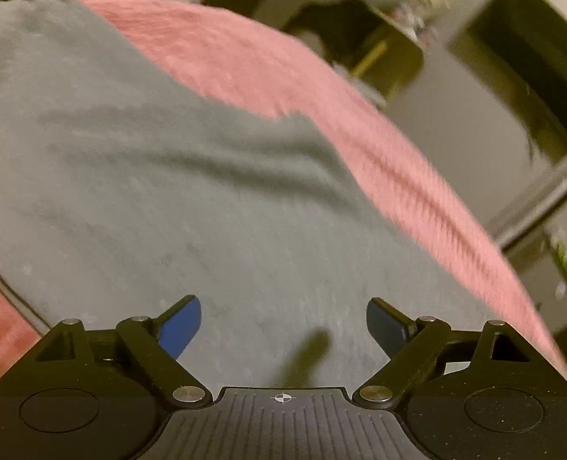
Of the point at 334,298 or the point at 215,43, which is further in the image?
the point at 215,43

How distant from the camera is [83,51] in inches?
7.72

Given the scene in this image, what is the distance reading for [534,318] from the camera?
478mm

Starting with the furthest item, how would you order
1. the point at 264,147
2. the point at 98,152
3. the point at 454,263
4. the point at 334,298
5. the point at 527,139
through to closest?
the point at 527,139 → the point at 454,263 → the point at 264,147 → the point at 334,298 → the point at 98,152

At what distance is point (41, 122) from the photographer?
0.144 meters

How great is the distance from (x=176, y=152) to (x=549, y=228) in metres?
1.891

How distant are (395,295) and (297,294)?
3.83 inches

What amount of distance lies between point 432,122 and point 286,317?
1930 mm

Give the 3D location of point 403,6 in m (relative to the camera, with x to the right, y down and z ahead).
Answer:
(0.617, -1.139, 1.225)

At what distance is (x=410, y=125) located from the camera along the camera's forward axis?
180.1 centimetres

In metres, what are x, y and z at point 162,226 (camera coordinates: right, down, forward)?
(-0.066, -0.002, 0.163)

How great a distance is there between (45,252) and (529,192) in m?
2.074

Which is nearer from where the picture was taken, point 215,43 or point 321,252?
point 321,252

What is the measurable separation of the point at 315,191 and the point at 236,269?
0.113 meters

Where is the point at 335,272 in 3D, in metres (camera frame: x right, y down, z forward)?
(0.037, 0.030, 0.221)

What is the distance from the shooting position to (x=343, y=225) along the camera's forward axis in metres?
0.257

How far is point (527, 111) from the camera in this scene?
131.5 cm

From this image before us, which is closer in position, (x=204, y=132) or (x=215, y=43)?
(x=204, y=132)

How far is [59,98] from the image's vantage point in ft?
0.532

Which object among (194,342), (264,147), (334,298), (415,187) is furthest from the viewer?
(415,187)

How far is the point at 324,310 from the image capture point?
0.645 feet

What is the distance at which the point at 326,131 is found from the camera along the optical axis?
38.6 centimetres

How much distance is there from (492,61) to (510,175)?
69.8 cm
